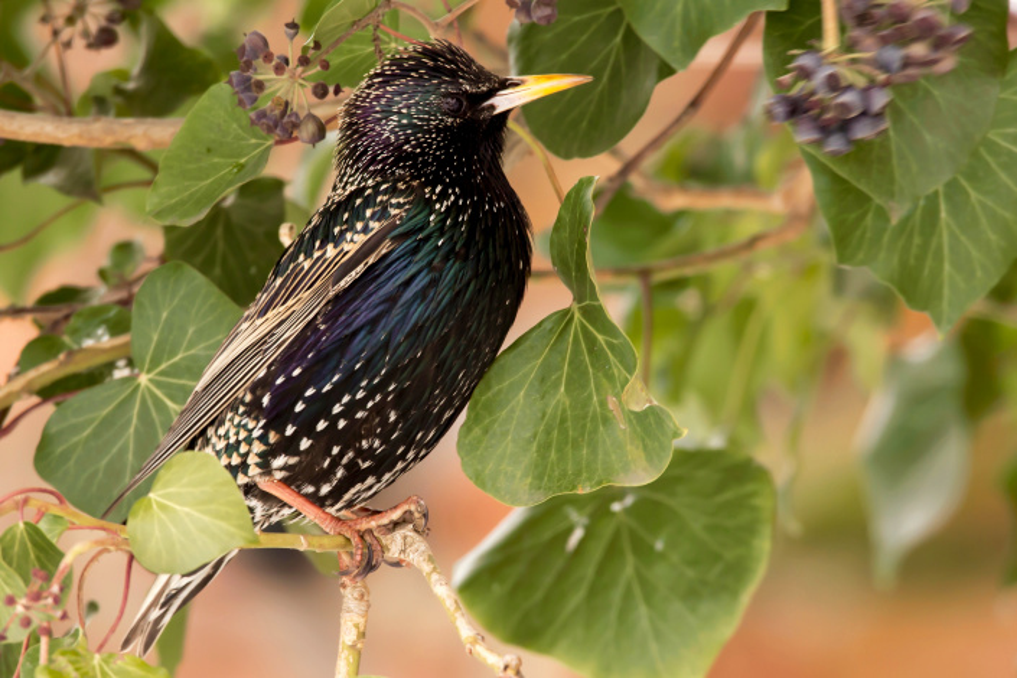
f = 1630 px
The estimated distance from the starling at pixel 368,310 to the green leaf at pixel 566,394 is 0.056 meters.
The span of the starling from edge to edge is 0.072 meters.
End to end, the green leaf at pixel 566,394 spans about 0.081 meters.
